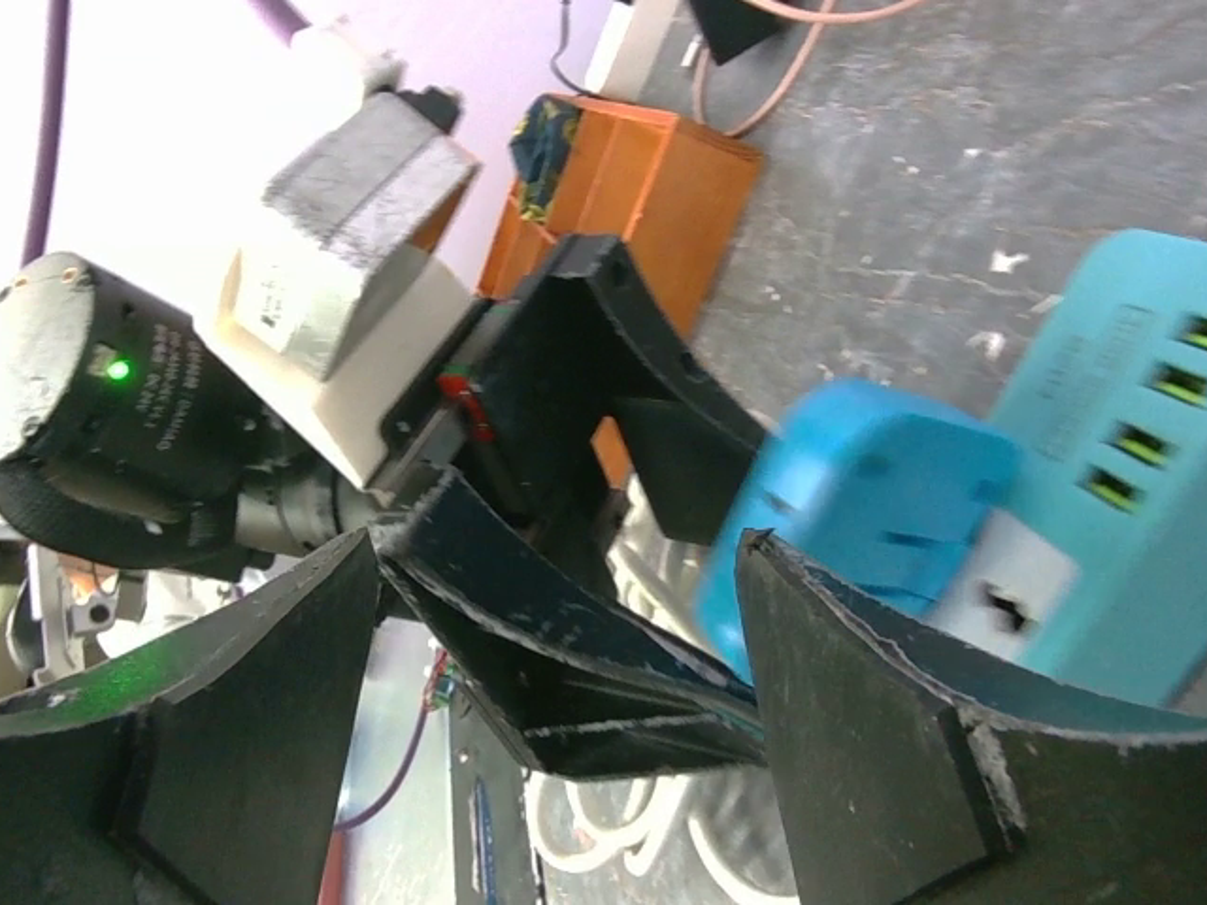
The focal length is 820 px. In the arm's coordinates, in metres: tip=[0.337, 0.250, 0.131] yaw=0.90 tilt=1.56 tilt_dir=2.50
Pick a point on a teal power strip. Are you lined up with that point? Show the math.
Teal power strip: at (1181, 406)
Where the gripper would land if lowered vertically: (1024, 666)
Error right in the picture ≈ 0.068 m
Error up in the picture ≈ 0.018 m
Picture right, in the arm's axes = (cos(yaw), sin(yaw)) = (cos(0.90), sin(0.90)) = (0.622, 0.783)
Picture up, in the arm's axes = (-sin(yaw), cos(yaw)) = (-0.783, 0.622)
Move = error right × picture right + error up × picture up = 0.068 × (0.622, 0.783) + 0.018 × (-0.783, 0.622) = (0.028, 0.064) m
Goal = tip + move = (0.337, 0.250) + (0.028, 0.064) = (0.365, 0.314) m
Length of the move = √(0.028² + 0.064²) = 0.070 m
Lined up (within 0.02 m)? 0.070 ≥ 0.02, so no
